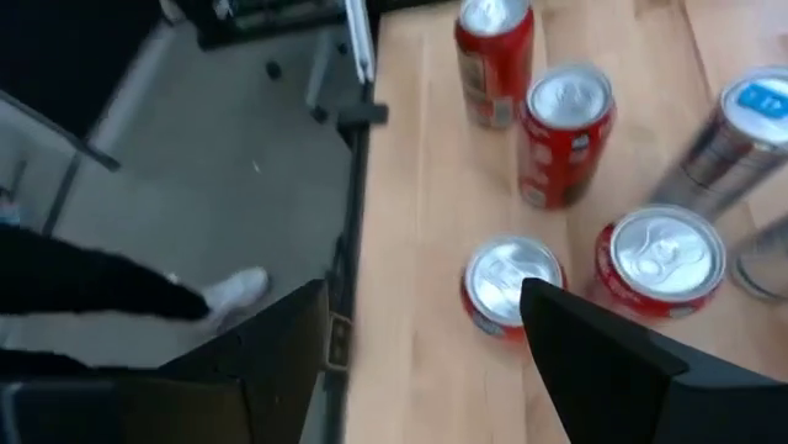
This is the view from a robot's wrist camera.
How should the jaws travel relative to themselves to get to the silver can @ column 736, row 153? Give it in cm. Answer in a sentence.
In gripper coordinates, the offset from the fingertips to the silver can @ column 736, row 153 is 19.0 cm right, 1.3 cm up and 13.4 cm forward.
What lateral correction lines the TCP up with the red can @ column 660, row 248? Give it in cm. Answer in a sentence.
The lateral offset of the red can @ column 660, row 248 from the gripper fingertips is 13.7 cm right.
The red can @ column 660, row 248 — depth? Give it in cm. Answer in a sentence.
Relative to the camera, the red can @ column 660, row 248 sits at a depth of 21.7 cm.
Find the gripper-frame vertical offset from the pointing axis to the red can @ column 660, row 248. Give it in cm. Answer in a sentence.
The gripper's vertical error to the red can @ column 660, row 248, expressed in its own frame, is 3.3 cm down.
